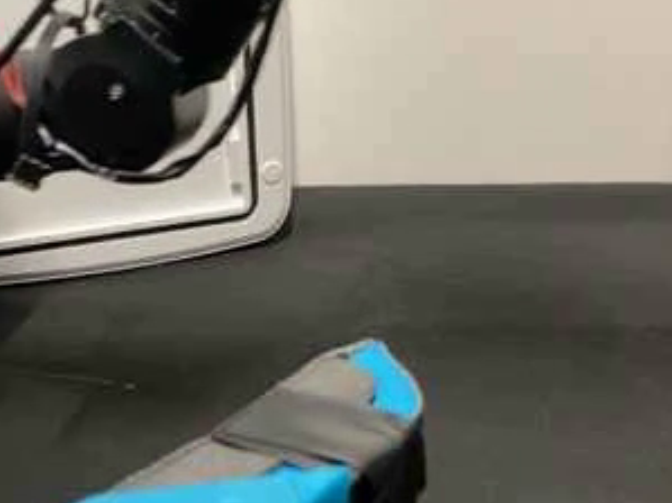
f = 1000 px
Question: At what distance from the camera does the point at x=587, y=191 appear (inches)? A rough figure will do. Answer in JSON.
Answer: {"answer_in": 32}

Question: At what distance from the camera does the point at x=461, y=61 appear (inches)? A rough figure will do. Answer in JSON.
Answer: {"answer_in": 32}

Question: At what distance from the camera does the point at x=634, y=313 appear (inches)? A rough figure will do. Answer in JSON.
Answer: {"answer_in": 24}

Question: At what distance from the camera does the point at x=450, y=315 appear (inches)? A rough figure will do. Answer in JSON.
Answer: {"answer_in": 24}

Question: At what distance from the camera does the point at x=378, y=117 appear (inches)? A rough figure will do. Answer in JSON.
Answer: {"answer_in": 32}

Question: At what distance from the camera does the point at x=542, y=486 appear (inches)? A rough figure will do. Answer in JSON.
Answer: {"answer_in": 17}

